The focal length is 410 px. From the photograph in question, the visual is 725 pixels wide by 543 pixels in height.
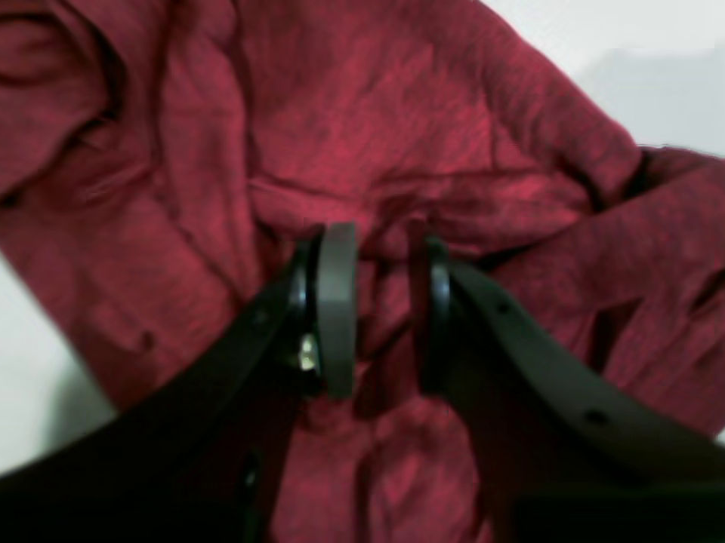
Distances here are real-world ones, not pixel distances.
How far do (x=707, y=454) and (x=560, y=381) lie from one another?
0.019 m

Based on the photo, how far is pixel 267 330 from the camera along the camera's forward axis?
78 millimetres

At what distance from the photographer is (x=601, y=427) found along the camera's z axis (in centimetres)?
5.3

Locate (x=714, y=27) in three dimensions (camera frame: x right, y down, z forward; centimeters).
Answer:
(9.7, -6.7, 10.9)

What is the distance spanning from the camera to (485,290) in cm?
8.4

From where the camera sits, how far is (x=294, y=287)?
88mm

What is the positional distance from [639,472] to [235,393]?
2.12 inches

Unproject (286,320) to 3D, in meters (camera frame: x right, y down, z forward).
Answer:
(-0.015, 0.010, 0.083)

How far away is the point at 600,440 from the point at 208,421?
2.02 inches

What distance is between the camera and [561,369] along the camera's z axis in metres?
0.064

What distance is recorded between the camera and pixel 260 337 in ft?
0.249

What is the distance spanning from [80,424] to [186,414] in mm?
185

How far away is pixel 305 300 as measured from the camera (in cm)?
9.0

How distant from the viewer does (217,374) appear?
6.7 cm

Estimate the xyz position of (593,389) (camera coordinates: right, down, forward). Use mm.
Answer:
(34, 17, 59)

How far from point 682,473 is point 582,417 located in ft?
0.039

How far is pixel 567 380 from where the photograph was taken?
6.1cm
